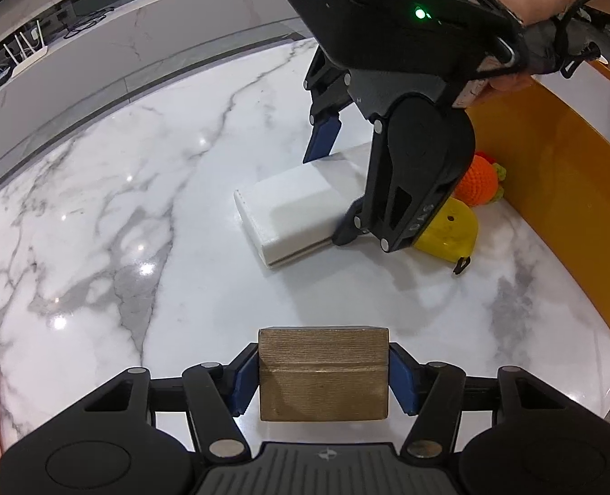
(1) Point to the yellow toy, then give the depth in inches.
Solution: column 454, row 233, 9.2 inches
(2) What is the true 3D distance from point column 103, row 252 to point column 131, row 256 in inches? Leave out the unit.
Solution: 1.3
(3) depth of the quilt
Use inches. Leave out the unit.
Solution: Not in the image
